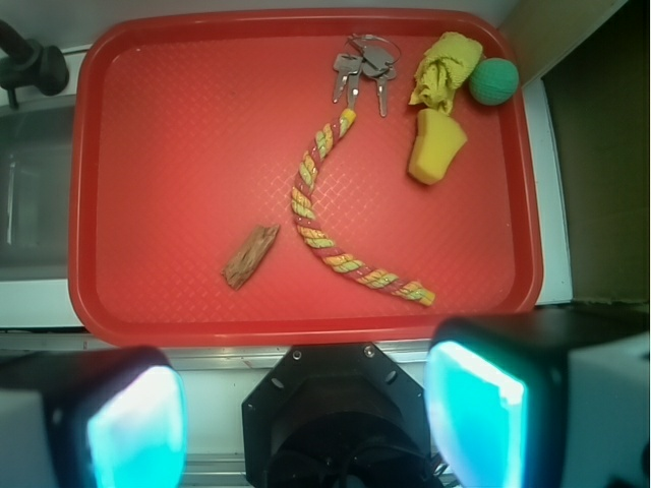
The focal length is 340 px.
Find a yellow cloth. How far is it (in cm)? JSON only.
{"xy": [447, 66], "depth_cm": 26.4}
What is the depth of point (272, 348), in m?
0.284
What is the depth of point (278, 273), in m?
0.285
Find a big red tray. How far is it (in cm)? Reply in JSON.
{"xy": [183, 154], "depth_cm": 29.3}
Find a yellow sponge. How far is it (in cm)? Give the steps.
Pixel: (434, 147)
Opposite edges: (411, 175), (449, 116)
Apparent size = √((449 − 411)² + (175 − 116)²) = 70 px
Actual size ≈ 5.7 cm
Distance = focal length × actual size / apparent size = 340 × 5.7 / 70 = 27.7 cm
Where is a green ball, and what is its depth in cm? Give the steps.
Pixel: (494, 81)
Opposite edges: (469, 81), (519, 81)
Apparent size = 519 − 469 = 50 px
Actual size ≈ 4.1 cm
Distance = focal length × actual size / apparent size = 340 × 4.1 / 50 = 27.9 cm
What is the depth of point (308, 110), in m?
0.300
